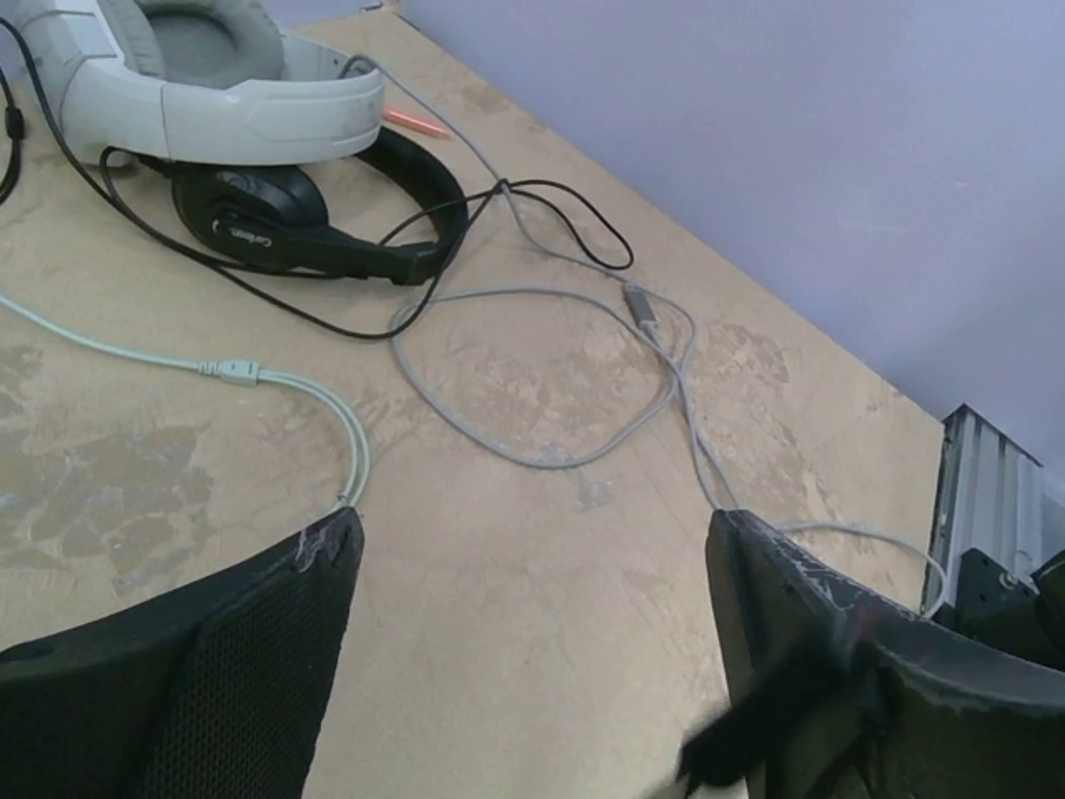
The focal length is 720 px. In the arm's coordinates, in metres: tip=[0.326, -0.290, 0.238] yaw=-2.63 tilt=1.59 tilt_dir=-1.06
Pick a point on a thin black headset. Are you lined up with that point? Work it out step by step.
Thin black headset: pixel (305, 210)
Going straight down, the gripper lands: below the image
Gap right in the image ~ -0.104 m
Gap up in the image ~ 0.282 m
Image right, in the arm's axes = (cos(yaw), sin(yaw)) = (cos(-2.63), sin(-2.63)) = (-0.872, -0.490)
Image up, in the arm's axes = (-sin(yaw), cos(yaw)) = (0.490, -0.872)
Move = gap right * image right + gap up * image up = -0.104 * (-0.872, -0.490) + 0.282 * (0.490, -0.872) = (0.229, -0.195) m
Target = tip + move = (0.326, -0.290) + (0.229, -0.195) = (0.555, -0.485) m
Length of the move = sqrt(0.229**2 + (-0.195)**2) = 0.301 m
Lined up (within 0.02 m)? 0.301 >= 0.02, so no
